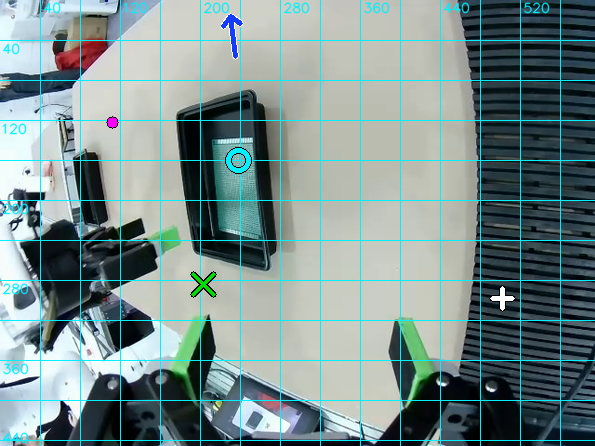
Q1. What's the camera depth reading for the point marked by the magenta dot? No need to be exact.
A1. About 0.58 metres from the camera.

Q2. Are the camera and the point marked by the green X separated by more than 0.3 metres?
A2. Yes

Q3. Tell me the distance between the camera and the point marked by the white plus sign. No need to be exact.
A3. The camera is 0.22 metres from the point marked by the white plus sign.

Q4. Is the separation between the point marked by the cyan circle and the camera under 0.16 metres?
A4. No

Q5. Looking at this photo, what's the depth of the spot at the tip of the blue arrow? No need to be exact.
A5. About 0.33 metres.

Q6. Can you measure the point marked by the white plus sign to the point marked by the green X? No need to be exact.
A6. It comes to 0.42 metres.

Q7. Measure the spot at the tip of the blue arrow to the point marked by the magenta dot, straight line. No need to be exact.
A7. Looks like 0.39 metres.

